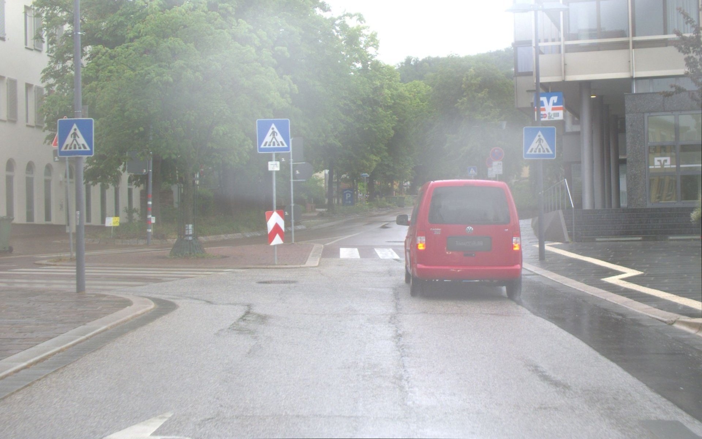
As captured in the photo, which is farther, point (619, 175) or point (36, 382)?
point (619, 175)

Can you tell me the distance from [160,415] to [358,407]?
57.2 inches

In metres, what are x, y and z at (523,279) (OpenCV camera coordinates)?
(2.58, 0.95, 18.54)

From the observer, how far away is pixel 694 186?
4146cm

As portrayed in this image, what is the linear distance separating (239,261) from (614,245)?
8743mm

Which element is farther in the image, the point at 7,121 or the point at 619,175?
the point at 619,175

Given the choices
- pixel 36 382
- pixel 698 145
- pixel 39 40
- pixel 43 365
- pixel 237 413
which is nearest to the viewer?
pixel 237 413

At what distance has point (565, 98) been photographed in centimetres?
4660

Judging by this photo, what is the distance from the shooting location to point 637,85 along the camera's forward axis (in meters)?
49.6

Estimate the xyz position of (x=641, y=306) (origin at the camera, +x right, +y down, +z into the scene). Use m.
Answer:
(4.13, 1.28, 17.65)

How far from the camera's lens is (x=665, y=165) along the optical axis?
41672mm

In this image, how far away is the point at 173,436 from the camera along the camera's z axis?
8077mm

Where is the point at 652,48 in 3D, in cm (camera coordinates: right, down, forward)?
(1109, -607, 4581)

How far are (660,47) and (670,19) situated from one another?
18.9 feet

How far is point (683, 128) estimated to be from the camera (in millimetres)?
41560

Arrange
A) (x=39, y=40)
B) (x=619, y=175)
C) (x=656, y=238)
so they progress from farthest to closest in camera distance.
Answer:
(x=619, y=175) > (x=39, y=40) > (x=656, y=238)

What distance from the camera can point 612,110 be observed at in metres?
52.5

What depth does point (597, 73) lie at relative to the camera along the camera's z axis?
46.3 meters

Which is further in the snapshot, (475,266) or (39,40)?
(39,40)

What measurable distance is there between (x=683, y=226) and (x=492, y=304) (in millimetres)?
18514

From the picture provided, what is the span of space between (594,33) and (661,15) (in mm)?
4768

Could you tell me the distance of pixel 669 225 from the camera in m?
35.5

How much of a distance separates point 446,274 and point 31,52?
34.1m
